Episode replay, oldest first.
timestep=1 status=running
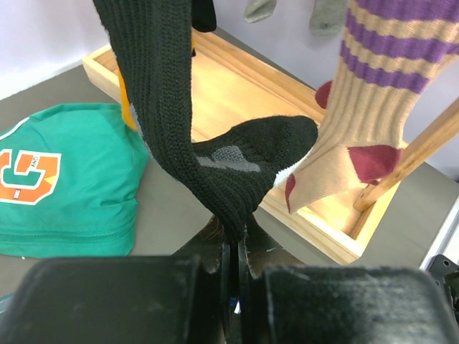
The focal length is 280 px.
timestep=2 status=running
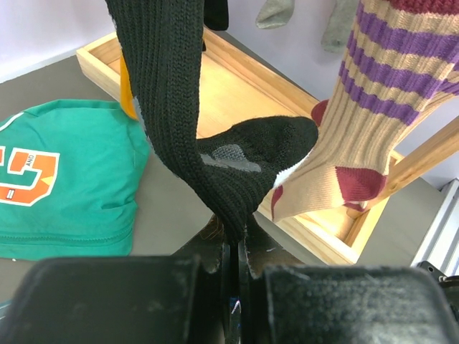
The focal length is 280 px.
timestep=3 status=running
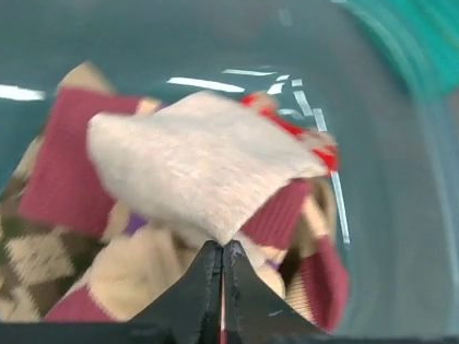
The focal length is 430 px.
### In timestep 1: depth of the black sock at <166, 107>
0.070 meters.

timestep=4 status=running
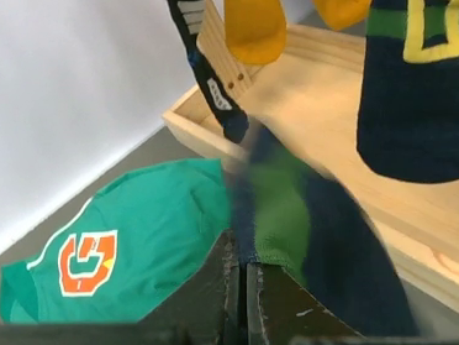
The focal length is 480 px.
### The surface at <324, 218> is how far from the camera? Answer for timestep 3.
0.234 meters.

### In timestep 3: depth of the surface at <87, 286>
0.162 meters.

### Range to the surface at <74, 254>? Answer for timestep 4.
0.524 meters.

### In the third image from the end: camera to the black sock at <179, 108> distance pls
0.072 meters.

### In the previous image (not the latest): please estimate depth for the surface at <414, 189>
0.261 meters.

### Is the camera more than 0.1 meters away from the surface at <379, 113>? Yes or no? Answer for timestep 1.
Yes.

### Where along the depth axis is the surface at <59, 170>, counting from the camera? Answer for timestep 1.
0.344 meters.

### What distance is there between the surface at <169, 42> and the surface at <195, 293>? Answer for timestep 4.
0.714 meters.

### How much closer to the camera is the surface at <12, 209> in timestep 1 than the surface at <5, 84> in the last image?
0.331 meters.

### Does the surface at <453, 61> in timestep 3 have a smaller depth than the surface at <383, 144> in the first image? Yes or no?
No.

